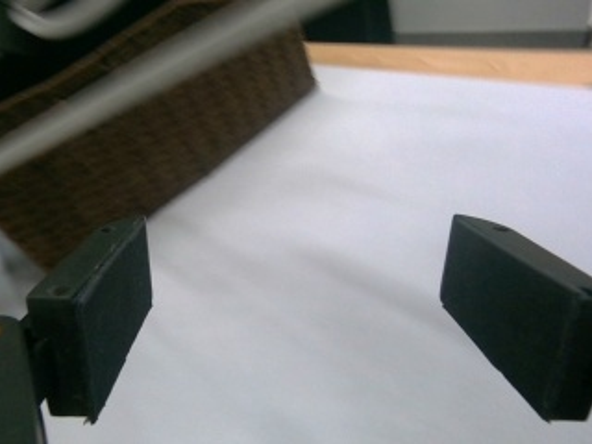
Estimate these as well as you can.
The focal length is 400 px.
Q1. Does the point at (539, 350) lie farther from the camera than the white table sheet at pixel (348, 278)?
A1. no

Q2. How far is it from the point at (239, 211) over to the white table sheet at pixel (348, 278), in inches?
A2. I'd say 5.3 inches.

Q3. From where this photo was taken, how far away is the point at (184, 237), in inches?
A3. Its depth is about 14.8 inches.

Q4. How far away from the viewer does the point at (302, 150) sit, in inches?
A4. 16.6 inches, roughly.

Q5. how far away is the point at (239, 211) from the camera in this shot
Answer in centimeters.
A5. 37.9 centimeters or so.

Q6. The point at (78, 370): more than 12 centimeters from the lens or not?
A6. no

